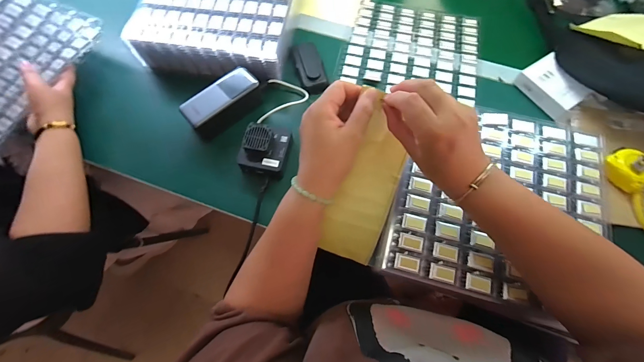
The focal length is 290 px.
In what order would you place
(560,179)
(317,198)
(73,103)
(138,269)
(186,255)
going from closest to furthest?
(317,198) → (560,179) → (73,103) → (138,269) → (186,255)

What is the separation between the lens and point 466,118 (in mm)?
263

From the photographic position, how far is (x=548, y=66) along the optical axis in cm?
49.2

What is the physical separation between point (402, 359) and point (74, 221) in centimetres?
48.4

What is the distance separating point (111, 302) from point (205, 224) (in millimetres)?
386

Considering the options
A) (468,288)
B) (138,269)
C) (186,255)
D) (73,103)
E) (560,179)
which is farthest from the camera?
(186,255)

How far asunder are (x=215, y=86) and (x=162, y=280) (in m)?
0.93

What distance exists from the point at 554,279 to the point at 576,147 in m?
0.23

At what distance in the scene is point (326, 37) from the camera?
0.57 m

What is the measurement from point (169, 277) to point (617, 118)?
1344 mm

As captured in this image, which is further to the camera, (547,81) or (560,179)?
(547,81)

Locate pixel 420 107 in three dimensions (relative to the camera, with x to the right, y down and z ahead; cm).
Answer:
(9.2, -6.9, 26.7)

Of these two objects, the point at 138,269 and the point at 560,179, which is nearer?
the point at 560,179

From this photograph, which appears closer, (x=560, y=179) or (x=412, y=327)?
(x=412, y=327)

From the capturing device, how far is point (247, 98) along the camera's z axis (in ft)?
1.65

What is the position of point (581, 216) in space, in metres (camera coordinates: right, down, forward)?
(0.332, 0.046, 0.367)

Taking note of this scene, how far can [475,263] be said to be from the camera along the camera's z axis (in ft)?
1.15

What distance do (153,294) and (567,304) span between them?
1.21 m

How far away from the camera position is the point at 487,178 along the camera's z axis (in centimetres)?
28.9

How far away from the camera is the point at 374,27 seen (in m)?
0.57

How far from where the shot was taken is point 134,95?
0.52m

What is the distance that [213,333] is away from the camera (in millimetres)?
290

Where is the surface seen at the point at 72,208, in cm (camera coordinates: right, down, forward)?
(-37.6, 4.2, 43.1)
